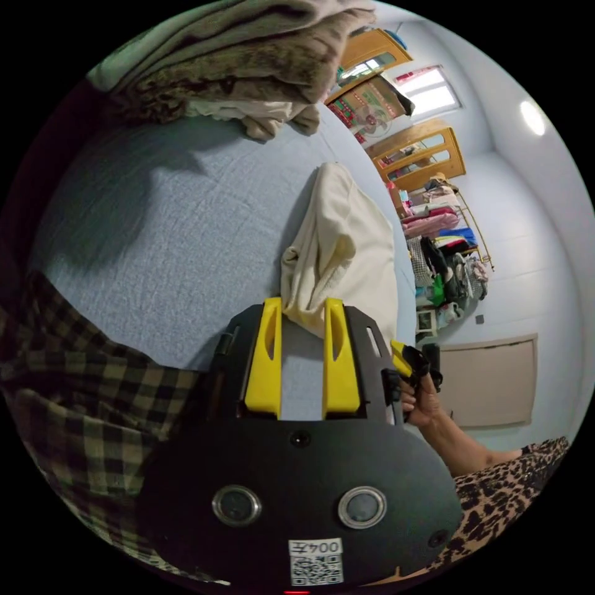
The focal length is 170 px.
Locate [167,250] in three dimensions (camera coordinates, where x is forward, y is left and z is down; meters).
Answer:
(0.117, 0.109, -0.043)

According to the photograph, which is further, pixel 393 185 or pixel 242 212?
pixel 393 185

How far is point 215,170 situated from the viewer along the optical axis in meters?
0.151

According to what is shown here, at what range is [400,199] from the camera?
2.056 metres

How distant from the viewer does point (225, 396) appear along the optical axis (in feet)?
0.205

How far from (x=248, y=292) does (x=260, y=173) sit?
0.548ft

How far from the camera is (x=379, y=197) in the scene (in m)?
0.587

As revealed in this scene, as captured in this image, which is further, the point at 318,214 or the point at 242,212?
the point at 318,214

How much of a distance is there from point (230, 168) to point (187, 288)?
0.156 meters

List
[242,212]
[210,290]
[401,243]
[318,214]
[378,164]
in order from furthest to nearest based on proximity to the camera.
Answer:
[378,164] > [401,243] > [318,214] > [242,212] > [210,290]

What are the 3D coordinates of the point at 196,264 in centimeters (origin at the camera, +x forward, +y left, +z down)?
(13.5, 8.9, -3.3)

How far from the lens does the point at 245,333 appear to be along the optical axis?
0.300 feet

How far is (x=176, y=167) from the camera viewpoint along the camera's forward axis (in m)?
0.120

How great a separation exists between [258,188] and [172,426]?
0.246 meters

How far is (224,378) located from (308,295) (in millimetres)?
135

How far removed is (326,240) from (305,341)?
129 millimetres

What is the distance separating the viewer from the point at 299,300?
18.2 cm

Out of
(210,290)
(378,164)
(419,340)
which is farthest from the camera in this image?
(378,164)

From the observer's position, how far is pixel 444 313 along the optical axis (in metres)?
1.649

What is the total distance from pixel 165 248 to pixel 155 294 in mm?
40

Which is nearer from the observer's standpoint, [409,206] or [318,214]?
[318,214]

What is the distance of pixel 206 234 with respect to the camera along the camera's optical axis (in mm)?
143

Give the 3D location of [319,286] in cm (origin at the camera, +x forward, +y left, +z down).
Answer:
(19.8, -2.4, -1.9)
